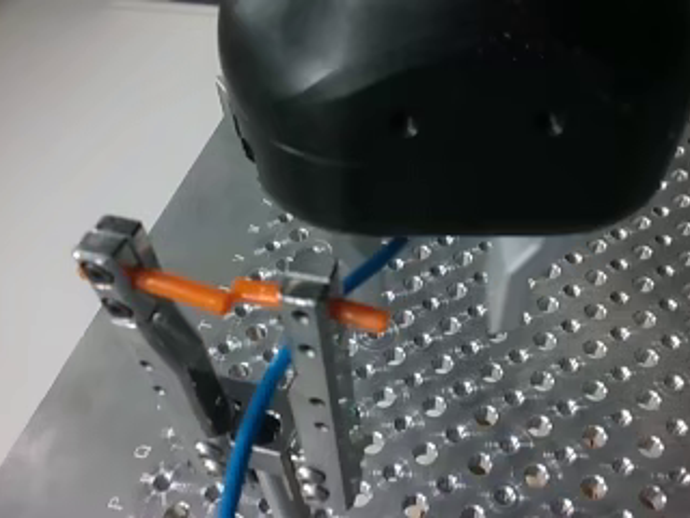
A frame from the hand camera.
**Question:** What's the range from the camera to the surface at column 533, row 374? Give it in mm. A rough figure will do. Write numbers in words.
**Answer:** Two hundred fifty-seven millimetres

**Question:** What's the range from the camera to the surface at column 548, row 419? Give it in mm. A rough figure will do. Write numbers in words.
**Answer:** Two hundred forty-three millimetres

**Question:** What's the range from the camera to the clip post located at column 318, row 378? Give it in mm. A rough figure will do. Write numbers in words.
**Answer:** Ninety millimetres

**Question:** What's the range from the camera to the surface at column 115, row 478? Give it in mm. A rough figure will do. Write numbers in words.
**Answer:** Two hundred forty-two millimetres

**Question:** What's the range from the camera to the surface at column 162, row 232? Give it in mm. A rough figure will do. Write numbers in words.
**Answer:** Three hundred twenty-eight millimetres

